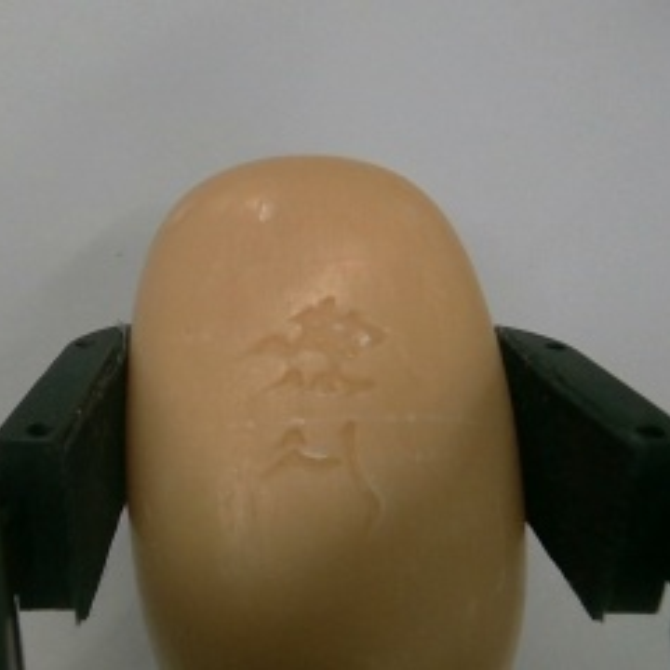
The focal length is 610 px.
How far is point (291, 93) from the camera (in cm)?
17.3
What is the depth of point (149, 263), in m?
0.088
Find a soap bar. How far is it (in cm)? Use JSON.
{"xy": [328, 506], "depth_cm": 7.0}
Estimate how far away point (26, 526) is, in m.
0.067
